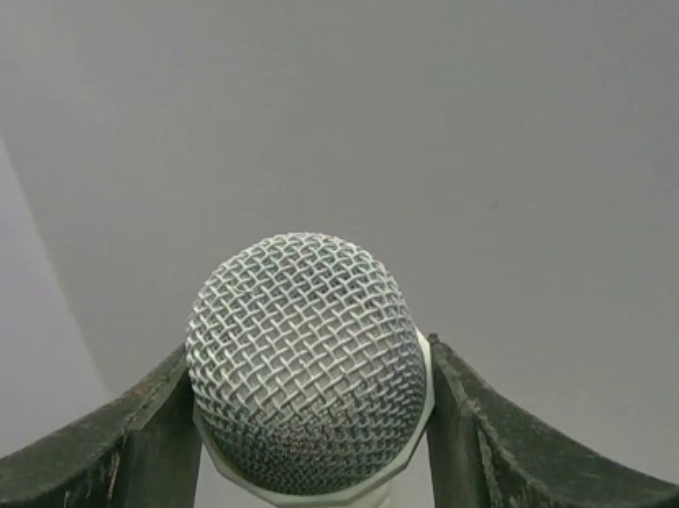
point (x=250, y=5) distance to camera (millimetres) ... 630
point (x=635, y=461)-point (x=2, y=45) closer to camera ... point (x=635, y=461)
closer to camera (point (x=261, y=466) vs point (x=74, y=22)) ... point (x=261, y=466)
